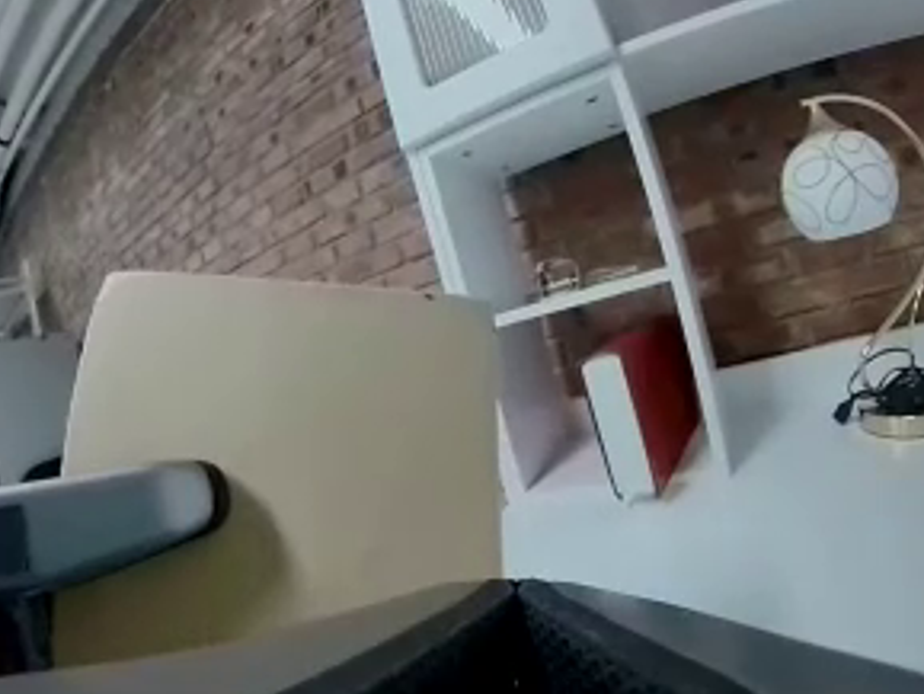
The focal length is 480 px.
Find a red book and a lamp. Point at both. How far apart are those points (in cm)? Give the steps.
Red book: pixel (641, 385), depth ≈ 52.6 cm
Lamp: pixel (842, 187), depth ≈ 44.7 cm
Offset across the image ≈ 29.8 cm
Depth offset = 52.6 − 44.7 = 7.9 cm
Distance = √(offset across the image² + depth offset²) = √(29.8² + 7.9²) = 30.8 cm
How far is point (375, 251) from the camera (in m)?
1.064
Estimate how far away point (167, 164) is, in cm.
135.0
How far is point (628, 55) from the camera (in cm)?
50.7
